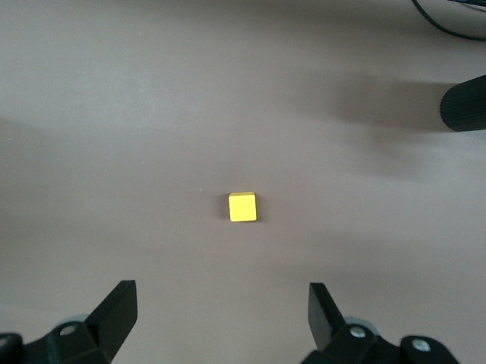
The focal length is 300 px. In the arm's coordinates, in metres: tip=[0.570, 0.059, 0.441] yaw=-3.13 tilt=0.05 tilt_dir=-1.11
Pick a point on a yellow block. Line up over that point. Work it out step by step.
Yellow block: pixel (241, 201)
Where the gripper would land: (242, 200)
Offset right in the image ≈ 0.000 m
Offset up in the image ≈ -0.002 m
Image right, in the arm's axes = (cos(yaw), sin(yaw)) = (cos(-3.13), sin(-3.13)) = (-1.000, -0.012)
Image up, in the arm's axes = (-sin(yaw), cos(yaw)) = (0.012, -1.000)
Move = offset right × image right + offset up × image up = 0.000 × (-1.000, -0.012) + (-0.002) × (0.012, -1.000) = (0.000, 0.002) m
New position = tip + move = (0.570, 0.059) + (0.000, 0.002) = (0.570, 0.061) m
Length of the move = √(0.000² + 0.002²) = 0.002 m
Lined up before moving (within 0.02 m)? 0.002 < 0.02, so yes
